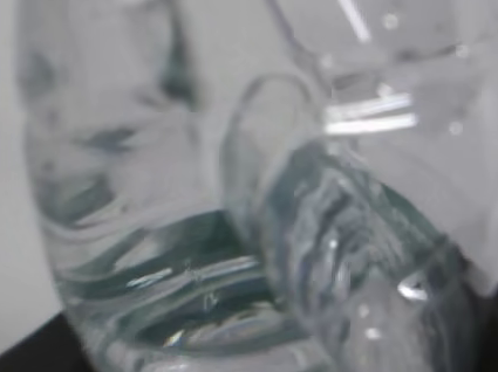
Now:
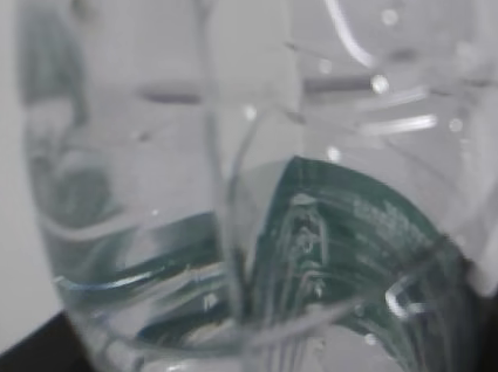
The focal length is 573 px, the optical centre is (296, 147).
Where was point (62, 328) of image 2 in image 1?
on the gripper
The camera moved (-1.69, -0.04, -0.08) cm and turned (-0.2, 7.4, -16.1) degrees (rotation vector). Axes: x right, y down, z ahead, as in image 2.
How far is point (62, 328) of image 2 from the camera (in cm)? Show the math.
Match in image 1: it moves with the camera, so can't triangulate
Estimated depth ≈ 8.4 cm
